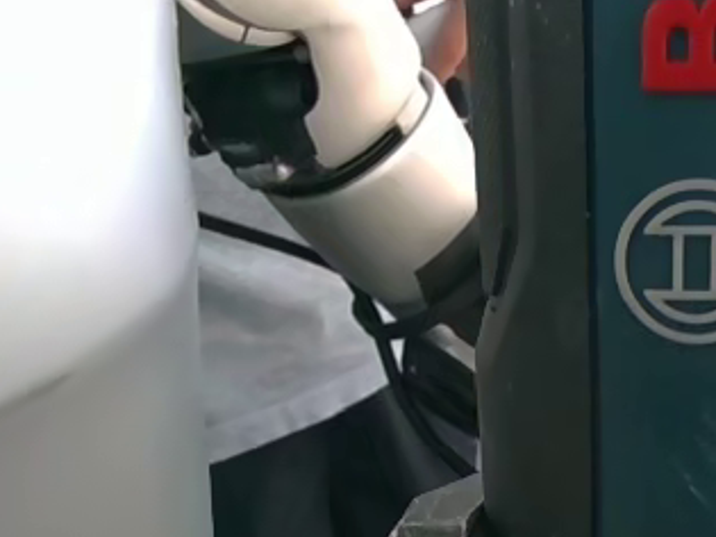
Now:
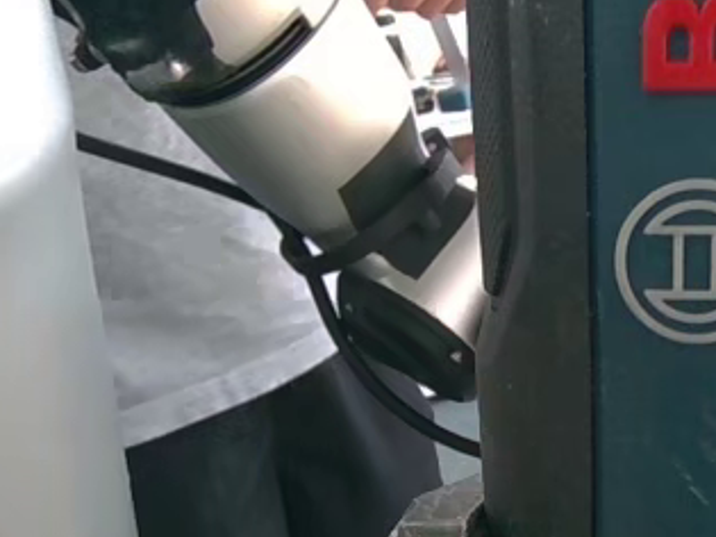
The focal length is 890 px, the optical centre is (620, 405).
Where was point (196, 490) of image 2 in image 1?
[253, 512]
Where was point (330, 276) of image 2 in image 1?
[398, 341]
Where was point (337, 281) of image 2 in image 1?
[404, 345]
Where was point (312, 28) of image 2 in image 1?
[404, 135]
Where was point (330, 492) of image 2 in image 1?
[378, 520]
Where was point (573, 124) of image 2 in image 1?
on the gripper
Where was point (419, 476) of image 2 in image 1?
hidden
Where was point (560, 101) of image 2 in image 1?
on the gripper
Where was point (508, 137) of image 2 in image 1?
on the gripper
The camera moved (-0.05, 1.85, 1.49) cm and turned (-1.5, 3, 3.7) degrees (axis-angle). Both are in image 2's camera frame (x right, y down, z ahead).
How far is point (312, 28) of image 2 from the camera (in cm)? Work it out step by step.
In image 1: (404, 135)
Lens distortion: small
Corrected for the turn = (404, 135) rotated by (1.5, -3, -3.7) degrees = (334, 122)
Parallax in y = 122 − 28 = 94 px
Pixels from centre = 122 − 405 = -283 px
Depth = (focal length × move down − pixels from centre × move ahead) / parallax = (890 × 1.85 − (-283) × 1.49) / 94 = (1646.5 − (-421.67)) / 94 = 2068.17 / 94 = 22.0 cm
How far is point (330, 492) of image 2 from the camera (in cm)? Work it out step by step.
In image 1: (378, 520)
Lens distortion: small
Corrected for the turn = (378, 520) rotated by (1.5, -3, -3.7) degrees = (335, 515)
Parallax in y = 515 − 492 = 23 px
Pixels from centre = 515 − 405 = 110 px
Depth = (focal length × move down − pixels from centre × move ahead) / parallax = (890 × 1.85 − 110 × 1.49) / 23 = (1646.5 − 163.9) / 23 = 1482.6 / 23 = 64.5 cm
